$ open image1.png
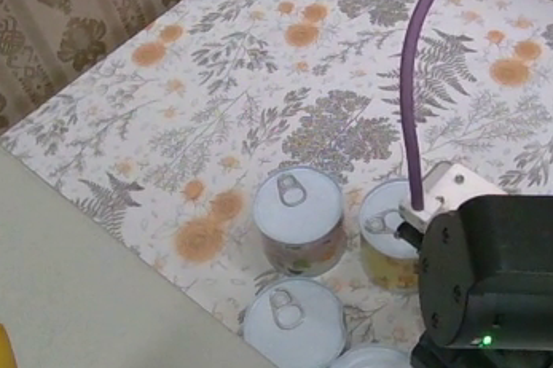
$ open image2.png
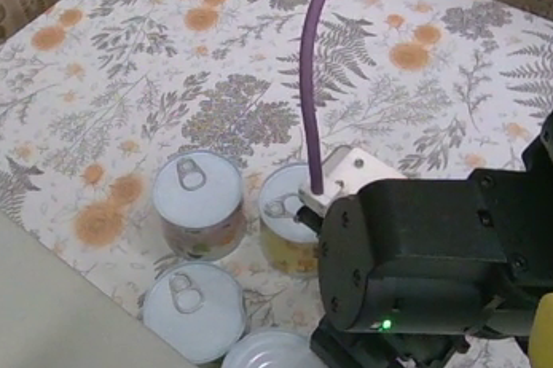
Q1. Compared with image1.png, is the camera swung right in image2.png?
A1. Yes.

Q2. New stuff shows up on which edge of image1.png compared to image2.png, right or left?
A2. Left.

